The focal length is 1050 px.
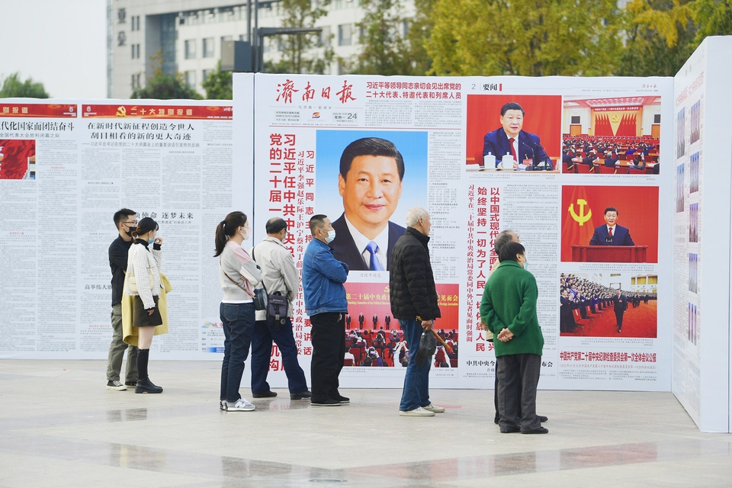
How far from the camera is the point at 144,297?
11180mm

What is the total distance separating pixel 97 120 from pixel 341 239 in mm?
4859

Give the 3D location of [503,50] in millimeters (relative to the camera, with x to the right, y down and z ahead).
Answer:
(3205, -4502, 24406)

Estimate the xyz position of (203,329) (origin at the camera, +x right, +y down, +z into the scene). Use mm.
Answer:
(-2293, 1197, 14758)

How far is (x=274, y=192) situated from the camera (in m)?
11.8

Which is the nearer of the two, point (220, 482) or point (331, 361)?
point (220, 482)

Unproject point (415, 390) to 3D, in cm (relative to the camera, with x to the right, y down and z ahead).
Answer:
(47, 138, 992)

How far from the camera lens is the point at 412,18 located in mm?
40344

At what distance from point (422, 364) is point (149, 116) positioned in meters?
6.72

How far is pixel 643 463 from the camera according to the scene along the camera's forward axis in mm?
7480

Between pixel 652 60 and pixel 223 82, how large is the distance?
3242 cm

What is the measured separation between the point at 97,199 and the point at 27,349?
2.35 meters

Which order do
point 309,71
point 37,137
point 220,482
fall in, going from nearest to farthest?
point 220,482 < point 37,137 < point 309,71

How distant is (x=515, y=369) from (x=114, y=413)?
3.79 meters

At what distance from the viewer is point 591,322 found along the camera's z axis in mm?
11734

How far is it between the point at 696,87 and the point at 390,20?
91.9 feet

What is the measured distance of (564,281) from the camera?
11789mm

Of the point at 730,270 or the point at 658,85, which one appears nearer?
the point at 730,270

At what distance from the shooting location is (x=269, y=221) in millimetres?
10914

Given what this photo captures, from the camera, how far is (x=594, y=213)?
11766 millimetres

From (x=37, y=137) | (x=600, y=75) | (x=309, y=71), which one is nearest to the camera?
(x=37, y=137)

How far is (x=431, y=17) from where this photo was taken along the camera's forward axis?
31.3 meters

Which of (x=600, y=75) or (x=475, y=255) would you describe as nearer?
(x=475, y=255)
